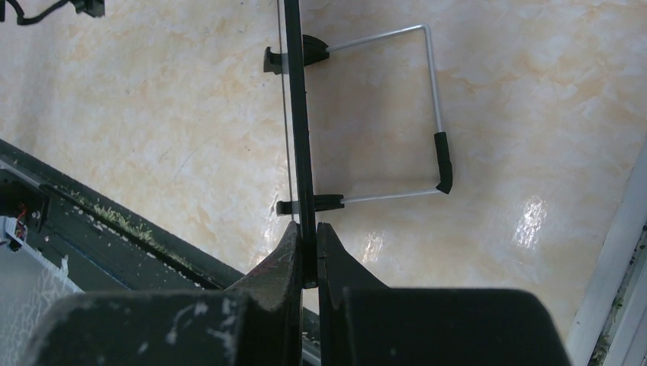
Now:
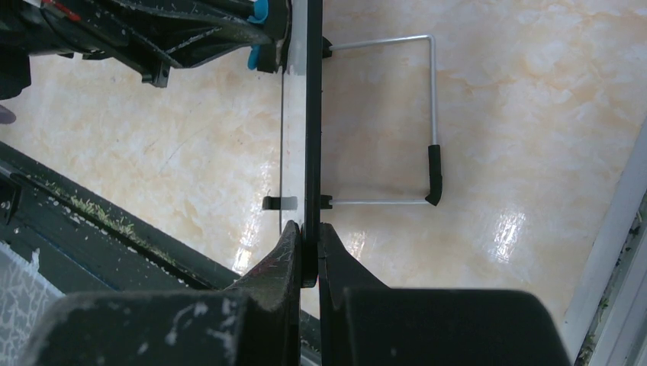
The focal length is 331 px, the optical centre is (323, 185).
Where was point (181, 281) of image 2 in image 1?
[197, 285]
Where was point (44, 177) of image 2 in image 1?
[69, 187]
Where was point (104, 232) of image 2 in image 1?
[125, 238]
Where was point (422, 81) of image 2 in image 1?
[423, 81]
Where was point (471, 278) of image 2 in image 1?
[478, 279]
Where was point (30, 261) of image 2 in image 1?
[60, 267]
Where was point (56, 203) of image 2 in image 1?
[80, 211]
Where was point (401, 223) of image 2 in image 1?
[407, 225]
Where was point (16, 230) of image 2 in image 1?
[46, 238]
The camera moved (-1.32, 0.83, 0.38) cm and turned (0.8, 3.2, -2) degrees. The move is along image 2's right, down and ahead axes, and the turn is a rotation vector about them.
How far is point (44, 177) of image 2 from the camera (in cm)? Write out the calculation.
Match in image 1: (69, 187)
Lens distortion: small
Corrected for the turn = (69, 187) rotated by (-0.8, -3.2, 2) degrees = (38, 182)
Disparity in x = 38 - 44 = -6 px, too small to triangulate
Depth by eye ~ 54.1 cm
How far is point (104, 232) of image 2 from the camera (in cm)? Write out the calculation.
Match in image 1: (125, 238)
Lens distortion: small
Corrected for the turn = (125, 238) rotated by (-0.8, -3.2, 2) degrees = (97, 237)
Disparity in x = 97 - 104 = -7 px, too small to triangulate
Depth by eye ~ 46.5 cm
